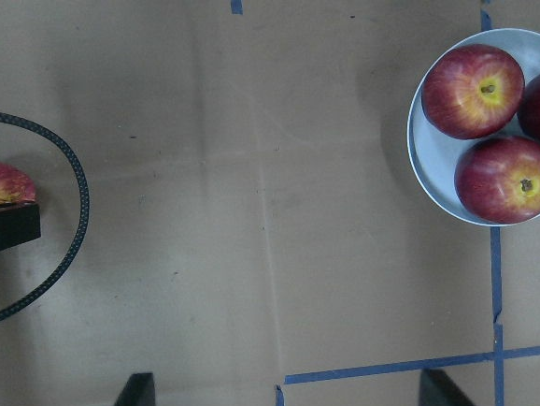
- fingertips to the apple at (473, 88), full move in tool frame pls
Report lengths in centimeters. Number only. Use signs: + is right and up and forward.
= 16.5, 14.8, 20.8
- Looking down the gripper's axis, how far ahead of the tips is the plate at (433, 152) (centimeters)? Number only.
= 27.2
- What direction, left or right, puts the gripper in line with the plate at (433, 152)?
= right
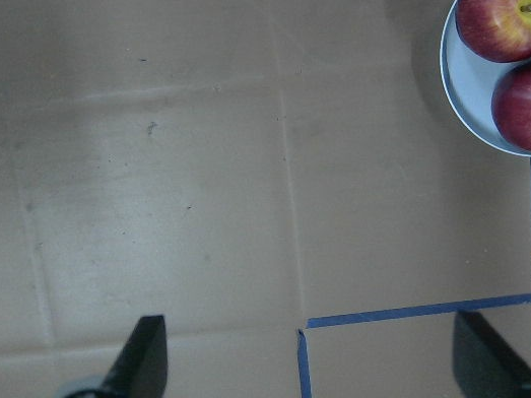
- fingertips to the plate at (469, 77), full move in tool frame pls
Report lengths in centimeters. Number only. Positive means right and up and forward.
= 16.2, 10.0, 27.3
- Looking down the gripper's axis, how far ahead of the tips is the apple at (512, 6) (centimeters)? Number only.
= 20.9
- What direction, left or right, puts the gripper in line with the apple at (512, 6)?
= right
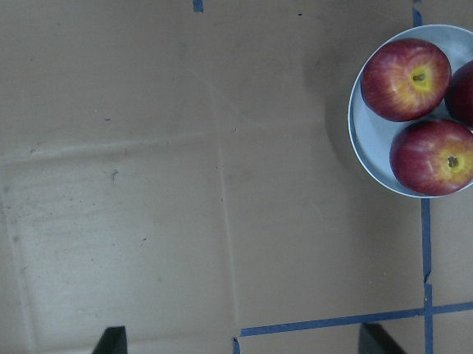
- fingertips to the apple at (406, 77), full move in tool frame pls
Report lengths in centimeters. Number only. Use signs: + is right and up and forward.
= 16.5, 14.8, 20.8
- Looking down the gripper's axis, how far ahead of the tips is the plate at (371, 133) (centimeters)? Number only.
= 27.2
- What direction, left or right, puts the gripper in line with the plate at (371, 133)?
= right
